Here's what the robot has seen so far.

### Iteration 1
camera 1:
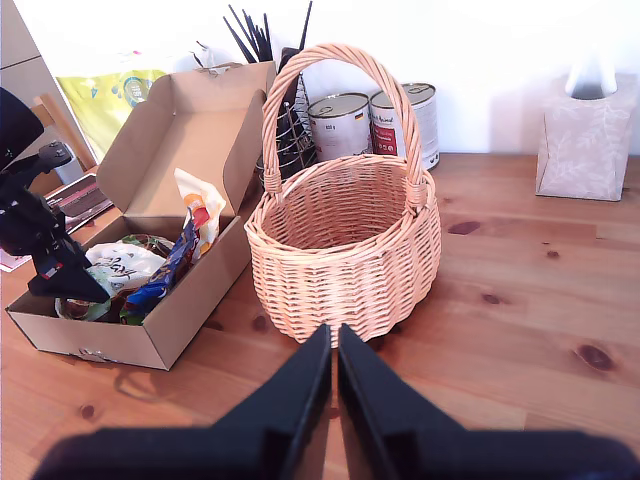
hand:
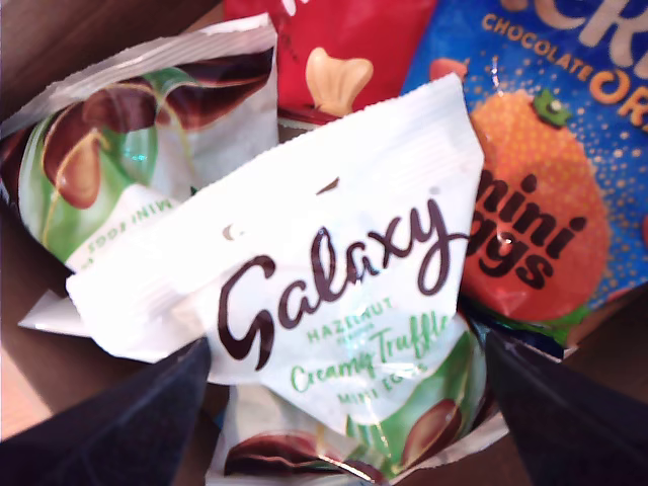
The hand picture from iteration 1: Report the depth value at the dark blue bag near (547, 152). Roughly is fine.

roughly 128 millimetres


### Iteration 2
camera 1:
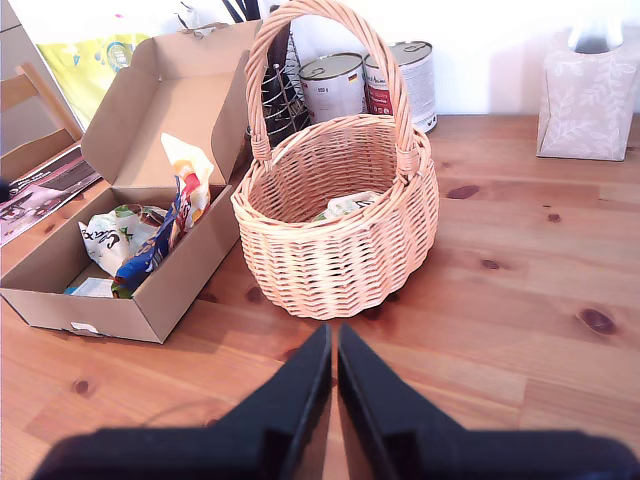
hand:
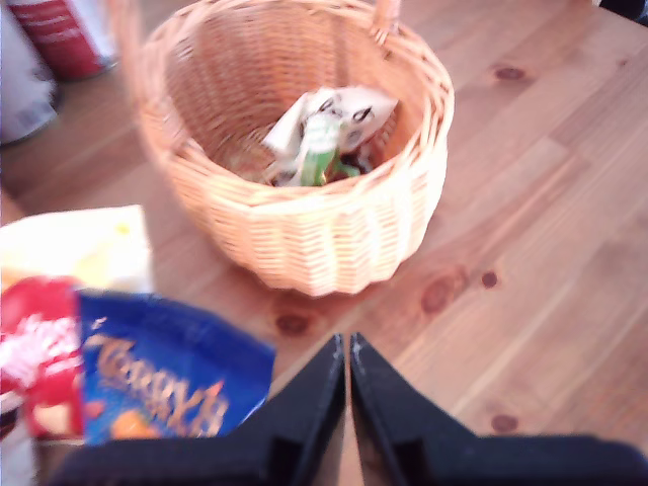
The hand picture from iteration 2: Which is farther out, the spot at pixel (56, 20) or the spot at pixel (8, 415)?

the spot at pixel (56, 20)

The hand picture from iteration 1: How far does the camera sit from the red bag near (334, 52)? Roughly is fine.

roughly 159 millimetres

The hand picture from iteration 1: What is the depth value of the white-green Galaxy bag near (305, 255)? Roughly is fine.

roughly 124 millimetres

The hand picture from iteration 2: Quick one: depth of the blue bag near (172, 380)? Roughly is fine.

roughly 277 millimetres

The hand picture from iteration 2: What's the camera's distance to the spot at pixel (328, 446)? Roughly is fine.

roughly 99 millimetres

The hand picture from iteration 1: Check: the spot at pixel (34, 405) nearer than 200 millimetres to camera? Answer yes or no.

yes

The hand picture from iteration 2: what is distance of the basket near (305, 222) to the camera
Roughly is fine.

roughly 286 millimetres

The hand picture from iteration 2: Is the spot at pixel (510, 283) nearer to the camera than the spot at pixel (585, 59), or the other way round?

the spot at pixel (510, 283)

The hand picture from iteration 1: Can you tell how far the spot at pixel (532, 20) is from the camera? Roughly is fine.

roughly 119 millimetres

